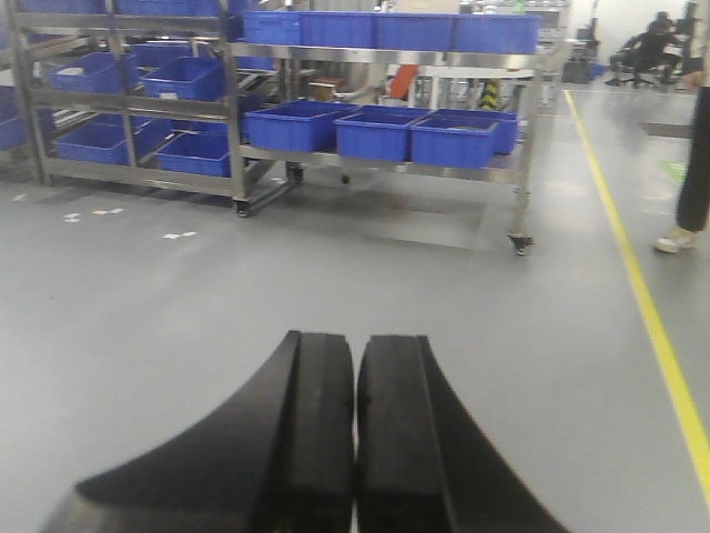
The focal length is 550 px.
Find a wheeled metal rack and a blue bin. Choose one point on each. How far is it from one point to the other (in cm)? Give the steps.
Wheeled metal rack: pixel (511, 169), depth ≈ 243.8 cm
Blue bin: pixel (486, 33), depth ≈ 230.5 cm
Offset across the image ≈ 56.7 cm
Depth offset = 243.8 - 230.5 = 13.3 cm
Total distance = √(offset across the image² + depth offset²) = √(56.7² + 13.3²) = 58.2 cm
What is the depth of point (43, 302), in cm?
204.0
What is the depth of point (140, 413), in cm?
149.6
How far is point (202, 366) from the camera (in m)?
1.69
